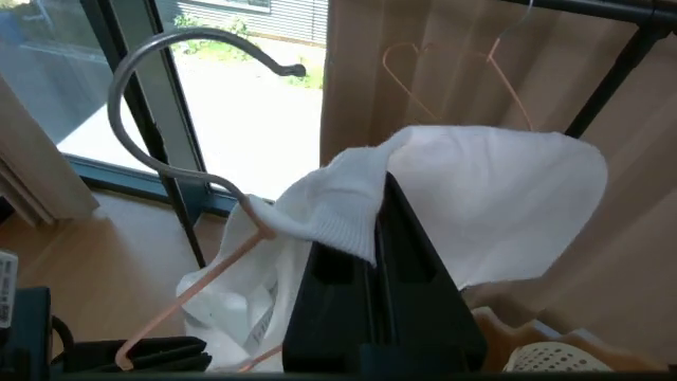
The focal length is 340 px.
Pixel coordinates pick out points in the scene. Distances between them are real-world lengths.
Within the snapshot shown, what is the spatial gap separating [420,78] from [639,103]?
0.295m

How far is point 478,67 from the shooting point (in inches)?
19.28

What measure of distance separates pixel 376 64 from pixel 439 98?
0.373 feet

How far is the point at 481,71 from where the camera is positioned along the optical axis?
0.492 meters

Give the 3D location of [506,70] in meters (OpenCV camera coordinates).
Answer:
(0.236, -0.168, 0.480)

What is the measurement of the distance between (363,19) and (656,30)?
351 millimetres

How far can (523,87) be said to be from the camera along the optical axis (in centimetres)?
48.8

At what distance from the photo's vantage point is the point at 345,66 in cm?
52.8

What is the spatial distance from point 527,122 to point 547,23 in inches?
5.59

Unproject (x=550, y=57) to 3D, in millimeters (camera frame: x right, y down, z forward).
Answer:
(283, -176, 452)

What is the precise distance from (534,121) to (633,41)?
0.464 feet

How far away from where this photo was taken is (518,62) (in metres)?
0.468

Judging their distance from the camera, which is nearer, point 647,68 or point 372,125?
point 647,68

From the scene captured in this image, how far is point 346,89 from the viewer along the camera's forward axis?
1.819 feet

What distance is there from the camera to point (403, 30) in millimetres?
483

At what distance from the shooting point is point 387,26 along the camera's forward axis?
48.4 centimetres

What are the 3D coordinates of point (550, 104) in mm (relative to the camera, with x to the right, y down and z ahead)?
(308, -124, 493)

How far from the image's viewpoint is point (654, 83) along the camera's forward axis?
44.2 centimetres

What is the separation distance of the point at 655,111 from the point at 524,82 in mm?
177
